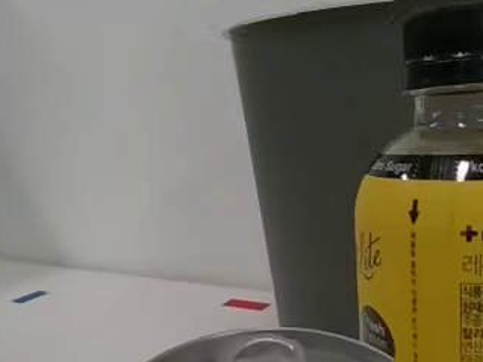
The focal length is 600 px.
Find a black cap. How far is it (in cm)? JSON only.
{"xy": [461, 44], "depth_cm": 15.2}
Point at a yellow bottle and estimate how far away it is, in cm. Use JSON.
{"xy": [470, 246], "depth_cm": 14.5}
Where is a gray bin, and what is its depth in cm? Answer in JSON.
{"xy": [314, 105], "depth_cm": 30.4}
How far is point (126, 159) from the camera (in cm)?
66.2
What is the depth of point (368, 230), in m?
0.163
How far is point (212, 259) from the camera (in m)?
0.632
